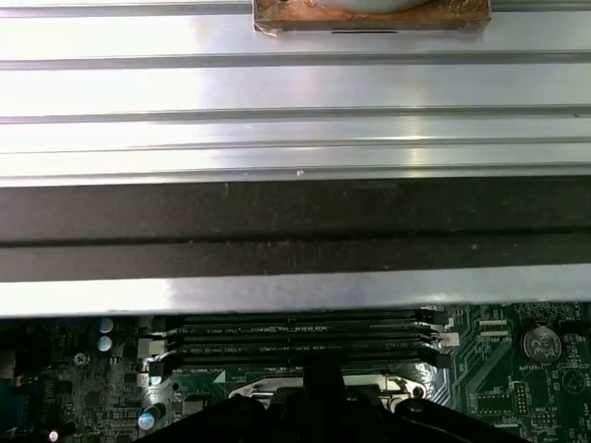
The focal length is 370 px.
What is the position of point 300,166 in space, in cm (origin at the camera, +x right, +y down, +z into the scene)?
(0.4, -3.8, 23.4)

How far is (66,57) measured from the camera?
24.1cm

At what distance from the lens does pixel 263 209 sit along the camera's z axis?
0.167 feet

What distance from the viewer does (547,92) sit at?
243 mm

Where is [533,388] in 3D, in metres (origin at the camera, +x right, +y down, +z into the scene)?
(0.127, 0.086, 0.192)

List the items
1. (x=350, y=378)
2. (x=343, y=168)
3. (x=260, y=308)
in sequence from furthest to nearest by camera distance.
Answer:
(x=343, y=168)
(x=350, y=378)
(x=260, y=308)

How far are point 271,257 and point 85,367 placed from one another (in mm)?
188

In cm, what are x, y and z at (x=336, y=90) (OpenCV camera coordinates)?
(2.8, -8.9, 24.1)

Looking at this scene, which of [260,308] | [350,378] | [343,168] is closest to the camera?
[260,308]

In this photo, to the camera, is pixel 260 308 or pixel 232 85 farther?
pixel 232 85

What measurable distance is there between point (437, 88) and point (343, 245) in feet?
0.76

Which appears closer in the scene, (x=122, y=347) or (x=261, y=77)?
(x=122, y=347)

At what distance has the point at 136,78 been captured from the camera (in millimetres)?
240

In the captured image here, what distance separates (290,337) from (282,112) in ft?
0.46

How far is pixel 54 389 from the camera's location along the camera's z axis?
18.8 cm

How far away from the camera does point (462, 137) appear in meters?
0.24

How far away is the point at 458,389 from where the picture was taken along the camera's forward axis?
0.19 m

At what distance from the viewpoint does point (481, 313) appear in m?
0.20

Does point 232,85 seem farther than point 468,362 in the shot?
Yes

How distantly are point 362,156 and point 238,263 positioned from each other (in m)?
0.20

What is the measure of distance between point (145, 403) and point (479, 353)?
178mm

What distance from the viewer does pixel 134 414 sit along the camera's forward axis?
0.612 feet

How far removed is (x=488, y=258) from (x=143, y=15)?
0.28 metres
